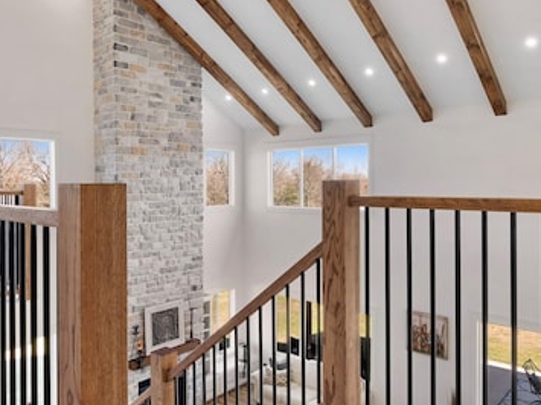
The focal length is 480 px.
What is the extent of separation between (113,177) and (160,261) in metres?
1.44

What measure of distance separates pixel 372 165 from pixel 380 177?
233 mm

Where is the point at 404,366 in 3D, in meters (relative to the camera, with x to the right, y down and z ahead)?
(1.95, 2.37, 6.84)

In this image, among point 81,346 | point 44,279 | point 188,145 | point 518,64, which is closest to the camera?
point 81,346

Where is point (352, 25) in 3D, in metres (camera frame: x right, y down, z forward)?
(1.00, -2.13, 5.77)

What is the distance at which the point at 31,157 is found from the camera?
658 cm

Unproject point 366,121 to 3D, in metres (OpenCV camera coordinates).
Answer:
(1.49, -1.25, 7.35)

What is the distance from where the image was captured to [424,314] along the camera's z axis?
677 centimetres

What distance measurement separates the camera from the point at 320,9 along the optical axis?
5.73 m

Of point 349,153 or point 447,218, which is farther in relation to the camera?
point 349,153

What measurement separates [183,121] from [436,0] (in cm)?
415

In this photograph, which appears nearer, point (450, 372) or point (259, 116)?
point (450, 372)

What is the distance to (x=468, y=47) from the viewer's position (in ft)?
16.8

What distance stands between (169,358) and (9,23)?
5.44 meters

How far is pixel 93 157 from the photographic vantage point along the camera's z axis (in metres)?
7.10

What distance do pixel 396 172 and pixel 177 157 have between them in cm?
338

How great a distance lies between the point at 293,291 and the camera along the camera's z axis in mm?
8511

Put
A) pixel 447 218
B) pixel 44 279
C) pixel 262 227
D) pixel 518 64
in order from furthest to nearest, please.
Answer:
1. pixel 262 227
2. pixel 447 218
3. pixel 518 64
4. pixel 44 279

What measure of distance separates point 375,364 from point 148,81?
558cm

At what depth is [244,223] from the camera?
9601 mm

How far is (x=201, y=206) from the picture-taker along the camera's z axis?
794cm

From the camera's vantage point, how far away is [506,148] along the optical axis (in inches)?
236

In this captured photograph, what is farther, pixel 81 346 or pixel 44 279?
pixel 44 279
